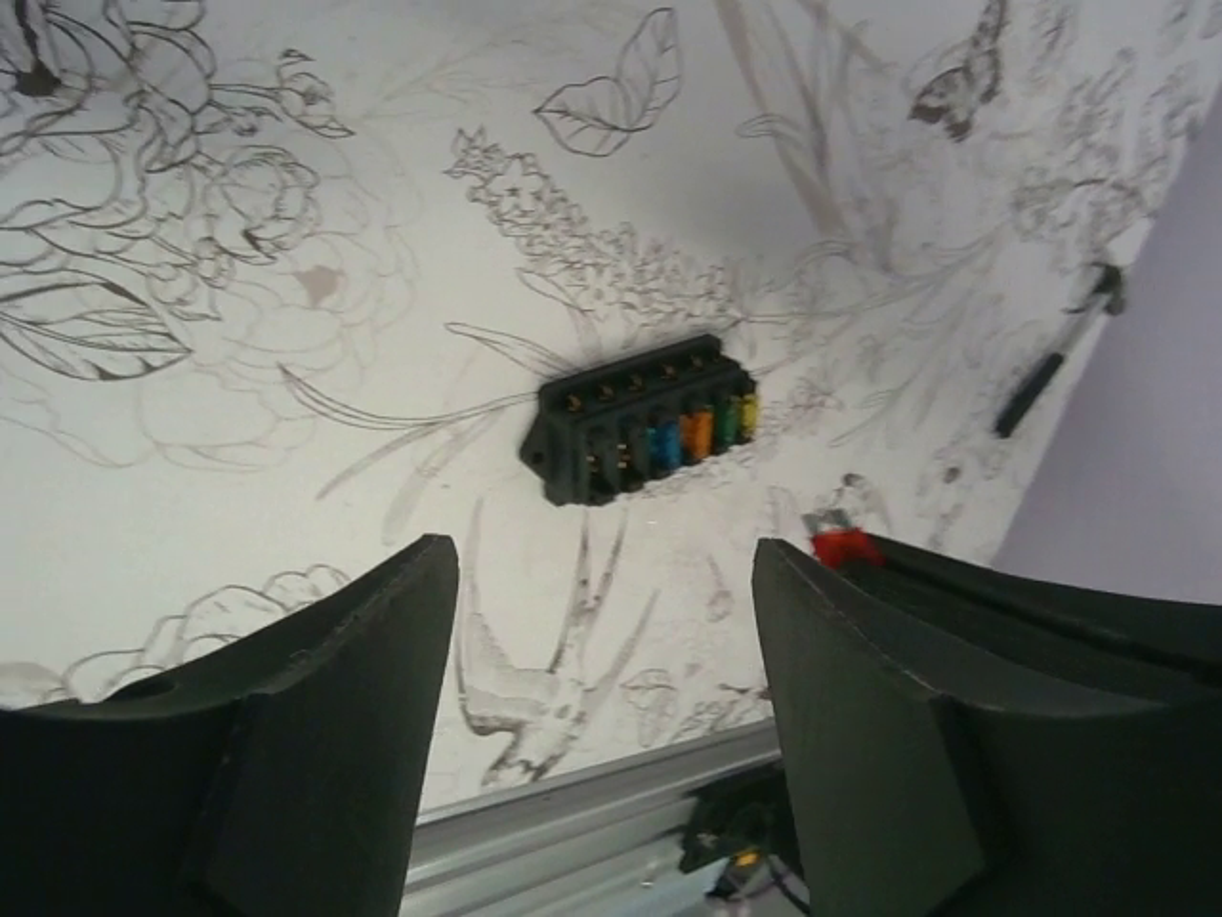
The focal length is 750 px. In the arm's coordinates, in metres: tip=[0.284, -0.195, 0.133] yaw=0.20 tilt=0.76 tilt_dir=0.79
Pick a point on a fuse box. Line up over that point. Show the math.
Fuse box: pixel (617, 425)
Going straight down, the gripper lands at: (343, 371)
Gap right in the picture ≈ 0.091 m
Gap up in the picture ≈ -0.036 m
Picture right, in the arm's axes = (cos(yaw), sin(yaw)) = (cos(0.20), sin(0.20)) = (0.980, 0.199)
Picture up, in the arm's axes = (-sin(yaw), cos(yaw)) = (-0.199, 0.980)
Move = gap right * picture right + gap up * picture up = 0.091 * (0.980, 0.199) + (-0.036) * (-0.199, 0.980) = (0.096, -0.017) m
New position = tip + move = (0.284, -0.195) + (0.096, -0.017) = (0.380, -0.212) m
Length of the move = sqrt(0.096^2 + (-0.017)^2) = 0.097 m
Already lined up (within 0.02 m)? 0.097 >= 0.02, so no
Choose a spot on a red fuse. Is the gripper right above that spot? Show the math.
Red fuse: pixel (842, 545)
Going straight down, the gripper lands at: (343, 371)
Gap right in the picture ≈ 0.085 m
Gap up in the picture ≈ -0.032 m
Picture right, in the arm's axes = (cos(yaw), sin(yaw)) = (cos(0.20), sin(0.20)) = (0.980, 0.199)
Picture up, in the arm's axes = (-sin(yaw), cos(yaw)) = (-0.199, 0.980)
Move = gap right * picture right + gap up * picture up = 0.085 * (0.980, 0.199) + (-0.032) * (-0.199, 0.980) = (0.090, -0.014) m
New position = tip + move = (0.284, -0.195) + (0.090, -0.014) = (0.374, -0.209) m
Length of the move = sqrt(0.090^2 + (-0.014)^2) = 0.091 m
Lined up (within 0.02 m)? 0.091 >= 0.02, so no
